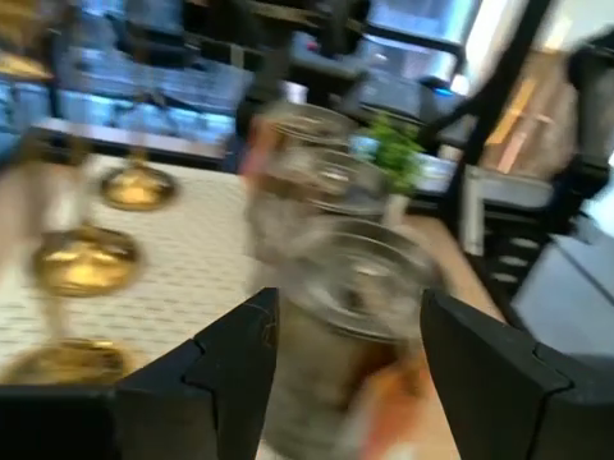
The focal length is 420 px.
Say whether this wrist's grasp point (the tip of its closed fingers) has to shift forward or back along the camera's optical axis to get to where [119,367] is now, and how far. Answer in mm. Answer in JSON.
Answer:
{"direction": "forward", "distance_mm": 95}

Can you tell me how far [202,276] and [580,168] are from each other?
2.491ft

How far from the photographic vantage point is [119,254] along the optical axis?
26.3cm

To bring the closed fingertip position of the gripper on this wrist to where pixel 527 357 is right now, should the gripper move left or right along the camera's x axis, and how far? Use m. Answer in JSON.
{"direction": "right", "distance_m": 0.026}

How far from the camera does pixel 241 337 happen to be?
7.5 cm

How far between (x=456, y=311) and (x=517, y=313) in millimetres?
567

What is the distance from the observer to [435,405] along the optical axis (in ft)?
1.387

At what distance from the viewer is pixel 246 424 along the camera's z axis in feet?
0.245

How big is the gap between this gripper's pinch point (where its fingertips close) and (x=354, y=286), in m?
0.055

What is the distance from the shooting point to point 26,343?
0.690 feet

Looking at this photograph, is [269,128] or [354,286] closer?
[354,286]

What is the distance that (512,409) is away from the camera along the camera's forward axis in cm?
6.5

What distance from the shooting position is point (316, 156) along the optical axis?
0.261m

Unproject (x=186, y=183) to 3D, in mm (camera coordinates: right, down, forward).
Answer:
(-111, -43, 382)

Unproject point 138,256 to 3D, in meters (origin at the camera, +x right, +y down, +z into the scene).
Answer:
(-0.112, 0.018, 0.277)

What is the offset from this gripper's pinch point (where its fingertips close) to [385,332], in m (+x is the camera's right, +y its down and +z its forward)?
(0.017, 0.016, 0.037)

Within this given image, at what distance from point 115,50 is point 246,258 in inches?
123.07

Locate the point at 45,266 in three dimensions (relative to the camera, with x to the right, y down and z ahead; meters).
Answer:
(-0.158, 0.022, 0.249)

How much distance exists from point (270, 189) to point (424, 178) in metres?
0.711

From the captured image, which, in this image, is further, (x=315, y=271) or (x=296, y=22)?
(x=296, y=22)

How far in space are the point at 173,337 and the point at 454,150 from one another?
24.31 inches

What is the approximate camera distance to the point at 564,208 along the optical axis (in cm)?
79.4

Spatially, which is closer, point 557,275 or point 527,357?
point 527,357

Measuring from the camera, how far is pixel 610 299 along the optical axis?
227.5 centimetres

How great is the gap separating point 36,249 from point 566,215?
0.867 meters

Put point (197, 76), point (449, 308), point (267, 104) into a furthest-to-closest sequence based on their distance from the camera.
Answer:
point (197, 76) → point (267, 104) → point (449, 308)

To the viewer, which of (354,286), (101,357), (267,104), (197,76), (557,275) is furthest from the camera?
(197,76)
